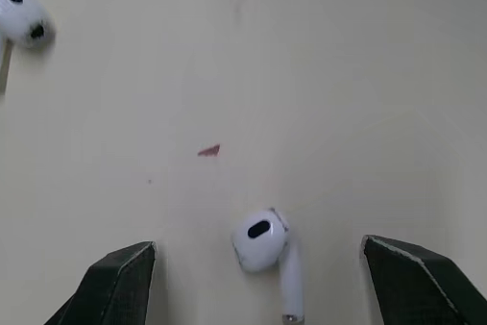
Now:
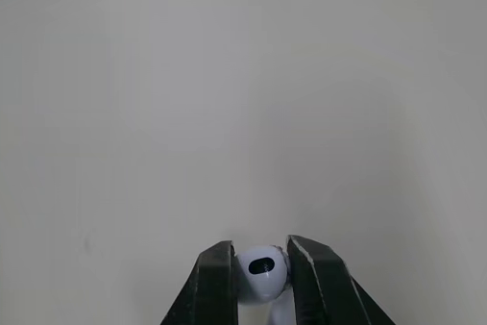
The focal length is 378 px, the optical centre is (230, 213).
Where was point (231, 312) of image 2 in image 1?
on the gripper
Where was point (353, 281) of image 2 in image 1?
on the gripper
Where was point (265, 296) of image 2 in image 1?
moved
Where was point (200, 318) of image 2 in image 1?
on the gripper
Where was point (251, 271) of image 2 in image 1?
on the gripper
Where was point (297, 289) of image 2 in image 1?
on the gripper
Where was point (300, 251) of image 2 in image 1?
on the gripper
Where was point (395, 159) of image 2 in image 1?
out of view
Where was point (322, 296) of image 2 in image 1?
on the gripper
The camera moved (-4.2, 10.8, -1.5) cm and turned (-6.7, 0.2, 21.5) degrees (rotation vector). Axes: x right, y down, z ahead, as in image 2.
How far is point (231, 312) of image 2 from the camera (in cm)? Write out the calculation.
Match in image 1: it moves with the camera, so can't triangulate
Depth by eye ≈ 6.8 cm
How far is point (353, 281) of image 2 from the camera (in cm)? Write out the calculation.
Match in image 1: it moves with the camera, so can't triangulate
Depth by eye ≈ 7.3 cm
